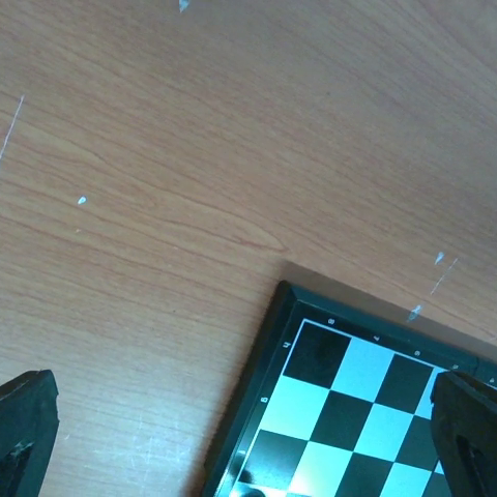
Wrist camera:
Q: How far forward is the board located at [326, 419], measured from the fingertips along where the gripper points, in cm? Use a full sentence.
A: Moving straight along its axis, the tool tip reaches the level of the board located at [326, 419] after 9.5 cm.
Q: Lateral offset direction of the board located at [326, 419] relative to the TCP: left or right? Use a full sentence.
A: Measured against the claw, the board located at [326, 419] lies right.
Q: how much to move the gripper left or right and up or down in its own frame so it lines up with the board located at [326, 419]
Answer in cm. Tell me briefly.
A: You'd move 4.7 cm right and 11.2 cm down.
